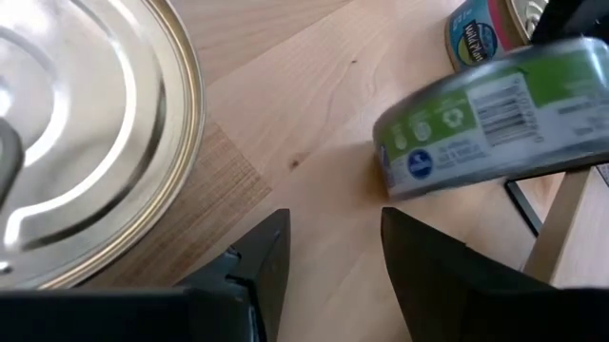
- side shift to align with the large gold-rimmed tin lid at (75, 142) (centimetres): left 7.7
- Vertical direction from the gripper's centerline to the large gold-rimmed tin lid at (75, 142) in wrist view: up
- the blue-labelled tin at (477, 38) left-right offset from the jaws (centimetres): right 9.5
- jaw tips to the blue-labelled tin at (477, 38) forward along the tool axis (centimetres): 10.6
